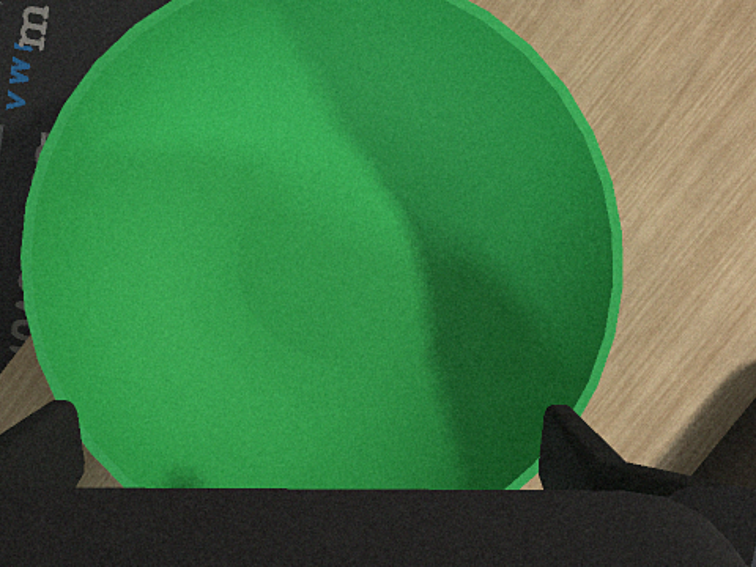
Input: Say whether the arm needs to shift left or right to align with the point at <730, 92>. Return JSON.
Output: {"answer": "right"}
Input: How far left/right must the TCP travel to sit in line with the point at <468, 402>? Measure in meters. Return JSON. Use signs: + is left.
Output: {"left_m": -0.045}
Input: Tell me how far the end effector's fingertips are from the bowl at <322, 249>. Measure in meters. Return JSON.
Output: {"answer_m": 0.119}
